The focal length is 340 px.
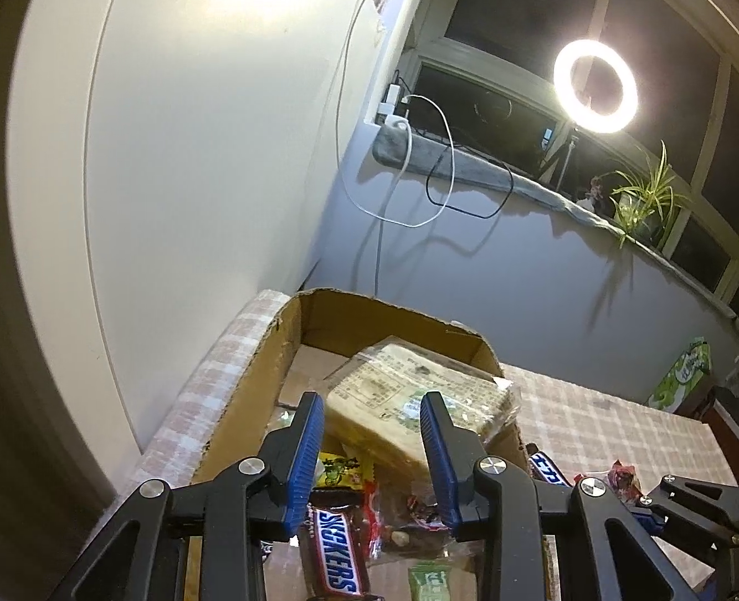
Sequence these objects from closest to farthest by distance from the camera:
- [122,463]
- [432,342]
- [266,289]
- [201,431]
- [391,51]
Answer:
[122,463]
[201,431]
[432,342]
[266,289]
[391,51]

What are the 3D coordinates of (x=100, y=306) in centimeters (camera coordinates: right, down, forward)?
(-12.5, 0.1, 12.3)

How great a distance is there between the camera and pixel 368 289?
2.599ft

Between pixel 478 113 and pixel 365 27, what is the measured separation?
3.365 feet

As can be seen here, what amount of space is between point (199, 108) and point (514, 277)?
28.29 inches

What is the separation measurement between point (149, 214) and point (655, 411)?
650mm

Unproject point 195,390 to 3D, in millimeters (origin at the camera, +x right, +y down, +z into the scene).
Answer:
(-132, 67, 230)

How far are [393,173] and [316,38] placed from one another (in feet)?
1.379

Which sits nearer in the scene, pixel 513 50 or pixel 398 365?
pixel 398 365

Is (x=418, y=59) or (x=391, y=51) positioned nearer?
(x=391, y=51)

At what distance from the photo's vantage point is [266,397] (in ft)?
0.704

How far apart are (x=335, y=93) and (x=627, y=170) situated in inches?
57.86

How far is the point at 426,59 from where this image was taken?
43.55 inches

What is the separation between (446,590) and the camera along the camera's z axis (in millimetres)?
137

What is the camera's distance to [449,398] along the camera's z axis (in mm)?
201

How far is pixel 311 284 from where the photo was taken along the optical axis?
0.807m

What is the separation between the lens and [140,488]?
0.063 meters

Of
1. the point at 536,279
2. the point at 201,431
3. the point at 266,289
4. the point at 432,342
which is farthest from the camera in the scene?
the point at 536,279

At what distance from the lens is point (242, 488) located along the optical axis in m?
0.067

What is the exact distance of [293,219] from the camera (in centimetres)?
43.4

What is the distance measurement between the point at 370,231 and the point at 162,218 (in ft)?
1.935

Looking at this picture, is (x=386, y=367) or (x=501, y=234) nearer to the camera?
(x=386, y=367)

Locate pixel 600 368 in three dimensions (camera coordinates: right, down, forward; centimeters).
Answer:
(66.5, 19.1, 80.9)
